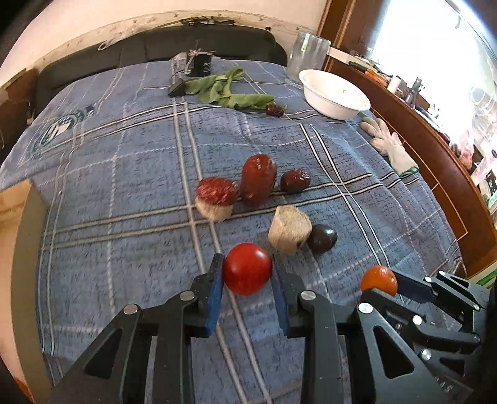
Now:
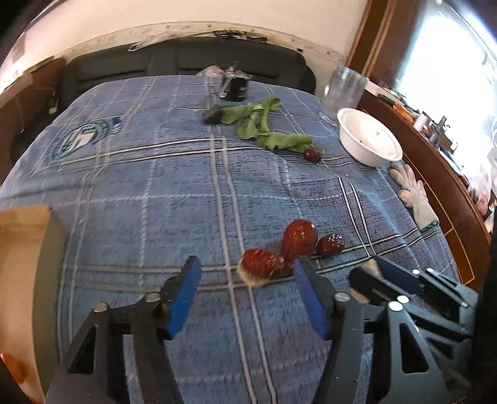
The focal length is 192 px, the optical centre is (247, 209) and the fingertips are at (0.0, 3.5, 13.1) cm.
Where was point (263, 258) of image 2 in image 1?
[215, 183]
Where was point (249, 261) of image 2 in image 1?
[202, 189]
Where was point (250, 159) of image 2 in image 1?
[211, 117]
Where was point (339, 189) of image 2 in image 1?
[301, 134]
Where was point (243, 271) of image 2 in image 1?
[201, 203]
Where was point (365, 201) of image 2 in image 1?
[330, 143]
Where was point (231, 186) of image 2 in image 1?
[192, 139]
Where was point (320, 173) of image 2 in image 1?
[281, 123]
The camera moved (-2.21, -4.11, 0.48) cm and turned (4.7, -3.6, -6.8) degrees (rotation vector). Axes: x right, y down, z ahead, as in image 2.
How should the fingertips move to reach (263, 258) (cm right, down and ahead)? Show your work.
In image 1: (215, 183)
Lens distortion: small
Without the rotation = (215, 183) rotated by (-4.7, 3.6, 6.8) degrees = (230, 196)
Parallax in y = 196 − 258 = -62 px
Pixels from centre = 196 − 209 = -13 px
Depth = (focal length × move down − pixels from centre × move ahead) / parallax = (192 × (-4.11) − (-13) × 0.48) / (-62) = (-789.12 − (-6.24)) / (-62) = -782.88 / (-62) = 12.6 cm
Right of the camera = (x − centre x) × depth / focal length = (263 − 247) × 12.6 / 192 = 1.1 cm
Down from the camera = (y − centre y) × depth / focal length = (258 − 209) × 12.6 / 192 = 3.2 cm
Offset = (right, down, depth) − fingertips = (1.1, 3.2, 12.6) − (0.0, 3.5, 13.1) = (1.1, -0.3, -0.5) cm
Is that point where the fingertips would close? yes
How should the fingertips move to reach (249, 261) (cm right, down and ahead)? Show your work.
In image 1: (202, 189)
Lens distortion: small
Without the rotation = (202, 189) rotated by (-4.7, 3.6, 6.8) degrees = (216, 201)
Parallax in y = 201 − 261 = -60 px
Pixels from centre = 201 − 209 = -8 px
Depth = (focal length × move down − pixels from centre × move ahead) / parallax = (192 × (-4.11) − (-8) × 0.48) / (-60) = (-789.12 − (-3.84)) / (-60) = -785.28 / (-60) = 13.1 cm
Right of the camera ≈ 0.1 cm
Down from the camera ≈ 3.7 cm
Offset = (right, down, depth) − fingertips = (0.1, 3.7, 13.1) − (0.0, 3.5, 13.1) = (0.1, 0.2, 0.0) cm
Is that point where the fingertips would close? yes
